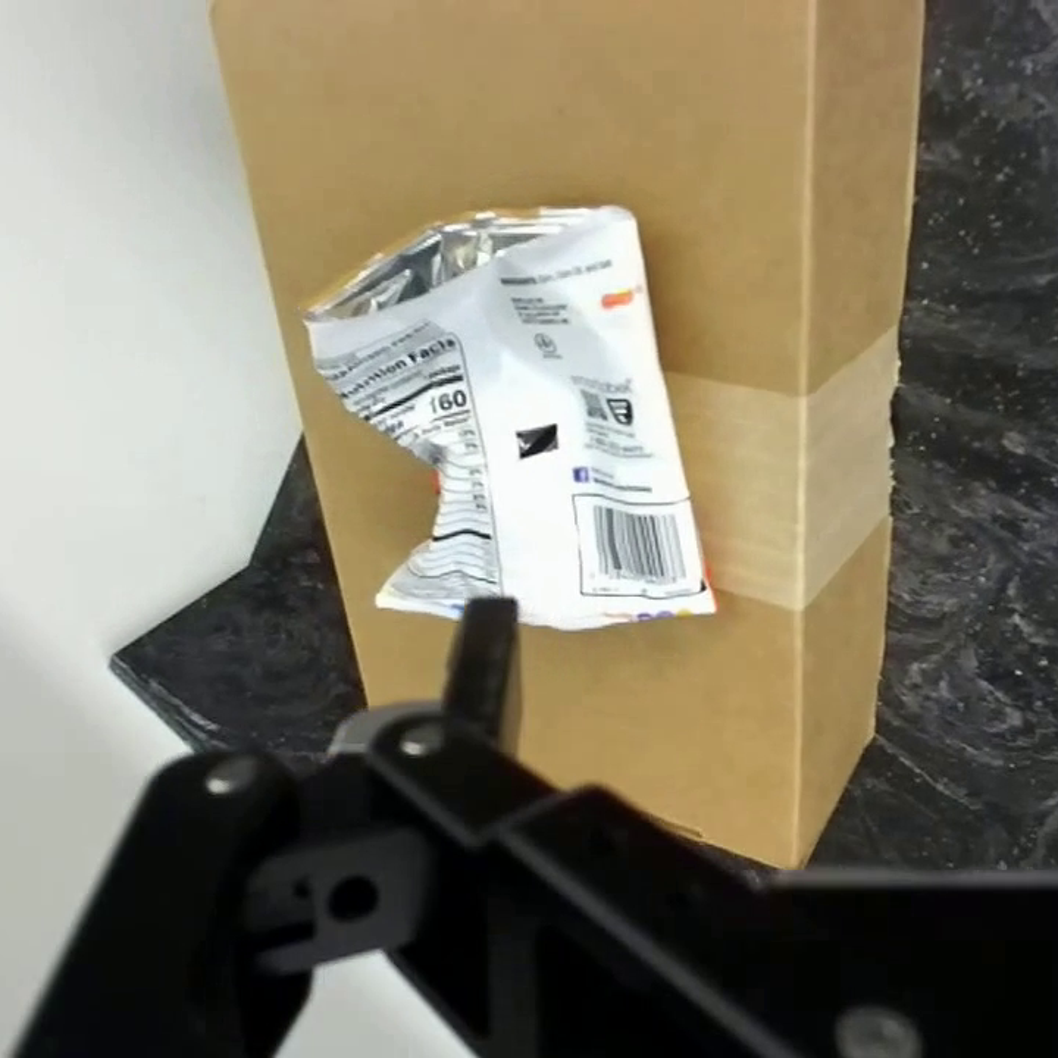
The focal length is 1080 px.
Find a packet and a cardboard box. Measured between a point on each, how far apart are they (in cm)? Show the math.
Packet: pixel (582, 441), depth ≈ 34.0 cm
Cardboard box: pixel (545, 131), depth ≈ 31.5 cm
Offset across the image ≈ 8.9 cm
Depth offset = 34.0 - 31.5 = 2.5 cm
Distance = √(offset across the image² + depth offset²) = √(8.9² + 2.5²) = 9.2 cm
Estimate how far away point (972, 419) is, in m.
0.376
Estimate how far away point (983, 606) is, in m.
0.409
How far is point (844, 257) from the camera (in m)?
0.311
